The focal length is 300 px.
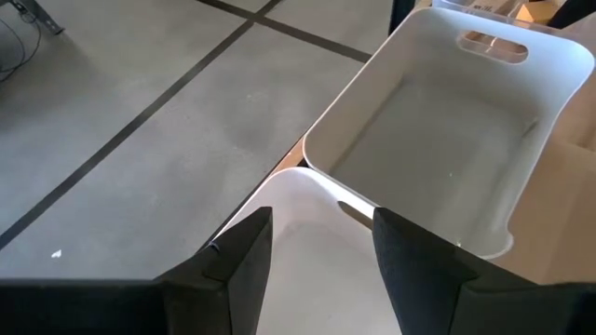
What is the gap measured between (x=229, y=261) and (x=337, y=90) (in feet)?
4.786

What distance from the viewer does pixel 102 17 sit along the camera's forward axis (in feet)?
7.088

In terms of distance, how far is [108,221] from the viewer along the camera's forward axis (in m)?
1.282

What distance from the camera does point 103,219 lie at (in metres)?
1.293

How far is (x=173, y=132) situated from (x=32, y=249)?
0.769 metres

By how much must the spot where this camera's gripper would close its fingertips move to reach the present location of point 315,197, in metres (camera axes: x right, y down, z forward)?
(0.001, 0.001, 0.110)

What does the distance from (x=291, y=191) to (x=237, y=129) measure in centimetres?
126.5

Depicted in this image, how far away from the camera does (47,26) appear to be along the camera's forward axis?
212.6 centimetres

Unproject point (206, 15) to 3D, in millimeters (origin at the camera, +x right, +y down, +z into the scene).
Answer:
(-619, -1023, 1976)

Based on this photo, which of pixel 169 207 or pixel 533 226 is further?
pixel 169 207

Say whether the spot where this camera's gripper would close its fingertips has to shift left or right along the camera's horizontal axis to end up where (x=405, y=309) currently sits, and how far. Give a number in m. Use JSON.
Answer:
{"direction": "right", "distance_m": 0.019}

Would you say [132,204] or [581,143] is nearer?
[581,143]

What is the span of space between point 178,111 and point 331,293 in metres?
1.530

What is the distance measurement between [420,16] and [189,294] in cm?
29.6

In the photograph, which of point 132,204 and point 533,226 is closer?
point 533,226

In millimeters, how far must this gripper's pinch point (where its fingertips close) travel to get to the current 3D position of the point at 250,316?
44

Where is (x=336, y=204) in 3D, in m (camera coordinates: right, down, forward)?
(0.025, 0.023, 0.209)

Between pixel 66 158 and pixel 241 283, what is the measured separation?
185.7 cm

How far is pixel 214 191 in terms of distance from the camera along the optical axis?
1275mm

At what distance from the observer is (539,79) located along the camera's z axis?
246mm

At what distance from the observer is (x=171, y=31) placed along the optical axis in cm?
193.9

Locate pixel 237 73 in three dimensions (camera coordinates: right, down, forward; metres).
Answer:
(-0.338, -0.529, 1.638)

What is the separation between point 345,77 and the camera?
1491 mm

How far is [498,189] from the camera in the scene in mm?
248

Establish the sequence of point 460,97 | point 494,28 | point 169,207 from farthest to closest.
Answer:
point 169,207 → point 460,97 → point 494,28

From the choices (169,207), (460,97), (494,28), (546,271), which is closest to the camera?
(546,271)

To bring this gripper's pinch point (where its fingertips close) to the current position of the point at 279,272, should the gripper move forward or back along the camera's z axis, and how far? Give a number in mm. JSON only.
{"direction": "forward", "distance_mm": 134}
